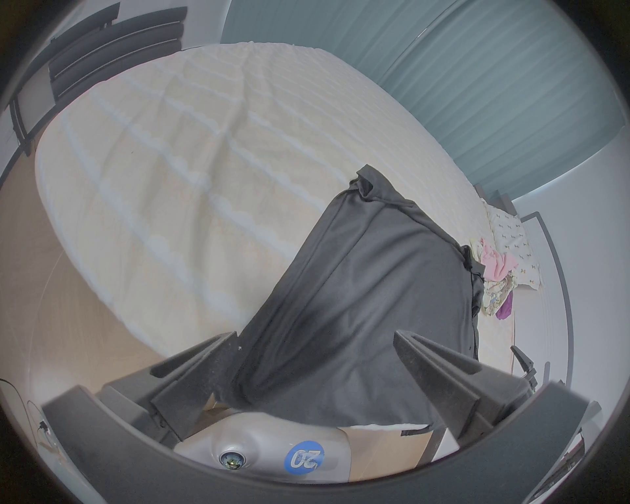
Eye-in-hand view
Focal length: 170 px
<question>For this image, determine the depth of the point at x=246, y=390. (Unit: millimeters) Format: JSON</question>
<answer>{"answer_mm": 112}</answer>
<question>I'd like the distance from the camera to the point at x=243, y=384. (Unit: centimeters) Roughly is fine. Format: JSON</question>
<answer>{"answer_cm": 11}</answer>
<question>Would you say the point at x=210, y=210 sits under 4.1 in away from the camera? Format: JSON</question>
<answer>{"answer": false}</answer>
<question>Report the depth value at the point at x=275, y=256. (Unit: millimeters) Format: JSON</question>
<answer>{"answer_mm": 168}</answer>
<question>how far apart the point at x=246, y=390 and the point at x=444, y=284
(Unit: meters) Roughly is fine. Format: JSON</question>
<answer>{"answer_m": 0.37}</answer>
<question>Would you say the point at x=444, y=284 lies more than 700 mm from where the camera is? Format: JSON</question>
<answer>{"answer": false}</answer>
